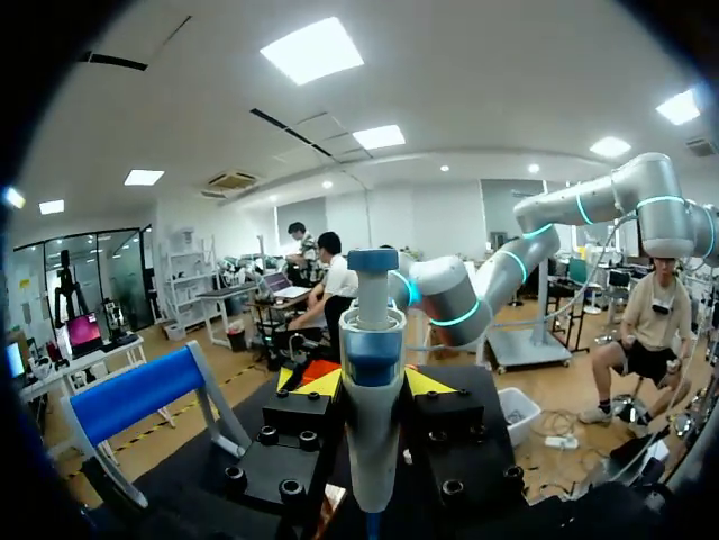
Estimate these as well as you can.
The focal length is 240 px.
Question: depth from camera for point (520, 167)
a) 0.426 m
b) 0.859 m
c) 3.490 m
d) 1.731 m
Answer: c

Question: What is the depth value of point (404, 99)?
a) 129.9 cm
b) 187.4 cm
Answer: b

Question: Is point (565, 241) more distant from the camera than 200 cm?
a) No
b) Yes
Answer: b

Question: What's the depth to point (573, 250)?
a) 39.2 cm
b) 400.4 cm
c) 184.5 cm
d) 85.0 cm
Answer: b

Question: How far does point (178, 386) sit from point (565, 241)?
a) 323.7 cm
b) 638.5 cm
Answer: b

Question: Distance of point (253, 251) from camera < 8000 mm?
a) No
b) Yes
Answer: b

